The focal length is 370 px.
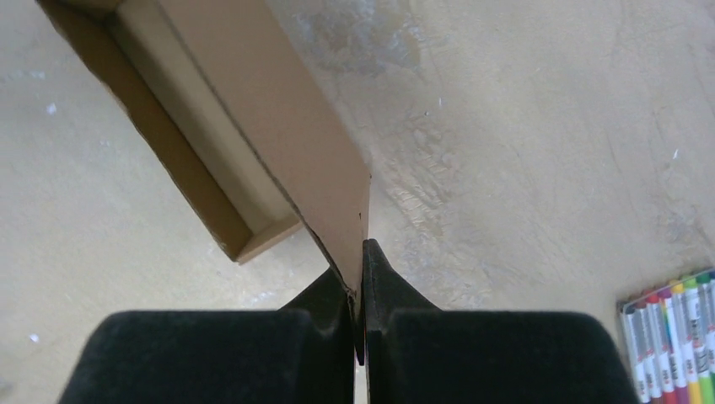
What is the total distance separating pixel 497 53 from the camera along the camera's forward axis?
266 millimetres

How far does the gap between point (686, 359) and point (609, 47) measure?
28.2 cm

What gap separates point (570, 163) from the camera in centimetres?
28.9

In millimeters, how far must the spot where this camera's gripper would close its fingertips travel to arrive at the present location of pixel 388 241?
135

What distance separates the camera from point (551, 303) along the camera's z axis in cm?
31.1

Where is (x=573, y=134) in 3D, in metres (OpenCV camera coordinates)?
(0.164, -0.058, 0.285)

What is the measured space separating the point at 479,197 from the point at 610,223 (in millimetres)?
120

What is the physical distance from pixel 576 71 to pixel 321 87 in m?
0.193

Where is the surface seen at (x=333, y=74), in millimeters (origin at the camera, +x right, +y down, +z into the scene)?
(-22, -93, 254)

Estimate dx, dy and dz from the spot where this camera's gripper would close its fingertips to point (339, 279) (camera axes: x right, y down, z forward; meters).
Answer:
(-0.005, 0.004, -0.052)

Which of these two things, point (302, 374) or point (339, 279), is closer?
point (302, 374)

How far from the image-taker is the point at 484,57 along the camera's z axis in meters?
0.265

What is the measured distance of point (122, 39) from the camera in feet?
0.756

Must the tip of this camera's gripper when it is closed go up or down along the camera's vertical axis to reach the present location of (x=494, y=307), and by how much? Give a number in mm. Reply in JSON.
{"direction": "down", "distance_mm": 68}

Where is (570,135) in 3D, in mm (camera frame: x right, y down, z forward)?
(161, -57, 285)

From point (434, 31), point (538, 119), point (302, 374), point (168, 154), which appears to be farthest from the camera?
point (538, 119)

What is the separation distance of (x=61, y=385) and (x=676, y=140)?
519mm

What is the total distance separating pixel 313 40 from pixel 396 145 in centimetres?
9.2

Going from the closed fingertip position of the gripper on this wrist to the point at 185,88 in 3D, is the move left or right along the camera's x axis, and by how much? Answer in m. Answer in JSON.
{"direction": "left", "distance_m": 0.114}

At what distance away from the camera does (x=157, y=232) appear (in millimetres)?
259

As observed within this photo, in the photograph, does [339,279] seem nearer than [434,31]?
Yes

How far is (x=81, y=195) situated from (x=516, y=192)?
31.6 cm

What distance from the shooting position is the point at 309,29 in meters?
0.247

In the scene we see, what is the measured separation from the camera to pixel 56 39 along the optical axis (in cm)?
22.9

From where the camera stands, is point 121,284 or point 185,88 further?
point 121,284

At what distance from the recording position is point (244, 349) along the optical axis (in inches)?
1.28

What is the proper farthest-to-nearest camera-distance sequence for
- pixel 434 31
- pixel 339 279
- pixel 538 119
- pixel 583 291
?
pixel 583 291 > pixel 538 119 > pixel 434 31 > pixel 339 279
